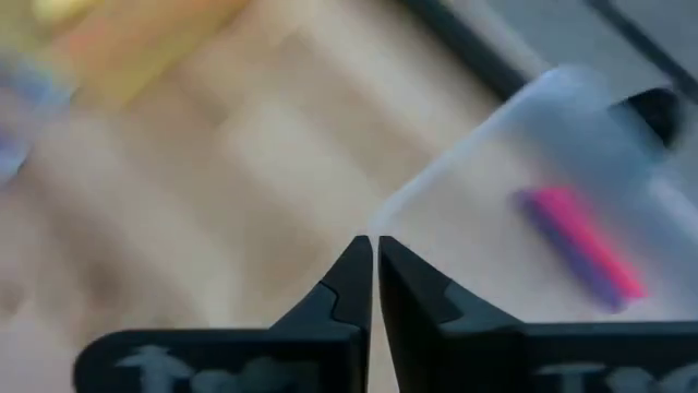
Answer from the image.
Between the point at (346, 317) and the point at (31, 132), which is nearer the lens? -> the point at (346, 317)
How far does the pink marker at (580, 242) lie from the point of view of this shot? A rough figure will do. Don't use digits. -> twenty-one centimetres
Distance of the point at (529, 352) from camera < 5 centimetres? Answer yes or no. -> yes
Determine the distance from the pink marker at (580, 242) to the point at (21, 365). A rough figure will do. Don't use digits. -> thirty-one centimetres
Work out how far the point at (562, 260) is from the camera's viewpoint. A rough figure will do. Don't use digits. -> twenty-one centimetres
